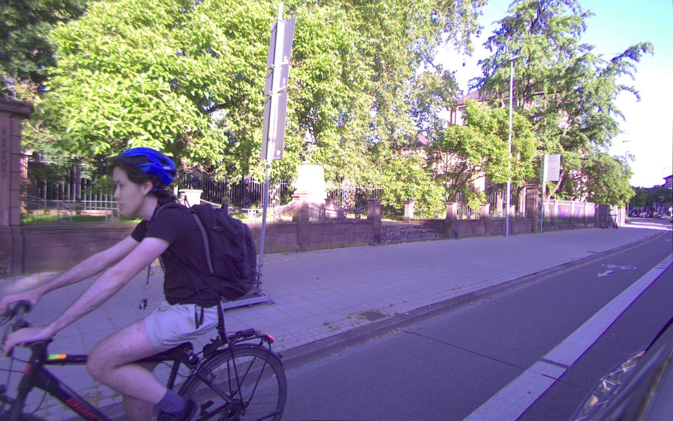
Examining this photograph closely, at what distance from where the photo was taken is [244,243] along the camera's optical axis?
8326 millimetres

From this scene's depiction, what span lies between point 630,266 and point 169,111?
11.8 m

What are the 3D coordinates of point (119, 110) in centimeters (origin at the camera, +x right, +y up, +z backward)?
(-331, 144, -543)

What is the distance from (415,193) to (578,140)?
17.4 meters

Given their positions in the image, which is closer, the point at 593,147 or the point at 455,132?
the point at 455,132

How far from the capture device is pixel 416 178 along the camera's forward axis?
18830 mm

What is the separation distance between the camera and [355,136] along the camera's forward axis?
113 feet

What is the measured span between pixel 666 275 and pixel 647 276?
0.70 meters

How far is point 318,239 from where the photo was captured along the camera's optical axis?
9819 millimetres

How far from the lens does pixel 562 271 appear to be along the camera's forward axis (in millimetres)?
8512

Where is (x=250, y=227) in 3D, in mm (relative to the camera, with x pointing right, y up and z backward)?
(-1984, -502, -8452)

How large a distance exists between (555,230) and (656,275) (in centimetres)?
1518

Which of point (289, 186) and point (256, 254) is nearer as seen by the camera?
point (256, 254)

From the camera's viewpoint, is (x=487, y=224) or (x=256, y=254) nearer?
(x=256, y=254)

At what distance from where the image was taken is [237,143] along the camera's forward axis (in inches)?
314

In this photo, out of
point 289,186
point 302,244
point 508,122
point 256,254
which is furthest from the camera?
point 289,186

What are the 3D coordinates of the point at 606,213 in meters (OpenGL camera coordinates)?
(23.00, -0.58, -29.16)

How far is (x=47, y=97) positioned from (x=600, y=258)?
14.8m

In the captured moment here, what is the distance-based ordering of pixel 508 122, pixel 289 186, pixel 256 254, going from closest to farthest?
1. pixel 256 254
2. pixel 508 122
3. pixel 289 186

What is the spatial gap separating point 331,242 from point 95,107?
6.56 meters

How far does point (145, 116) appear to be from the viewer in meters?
5.44

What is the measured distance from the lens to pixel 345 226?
414 inches

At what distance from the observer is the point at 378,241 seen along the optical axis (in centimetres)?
1138
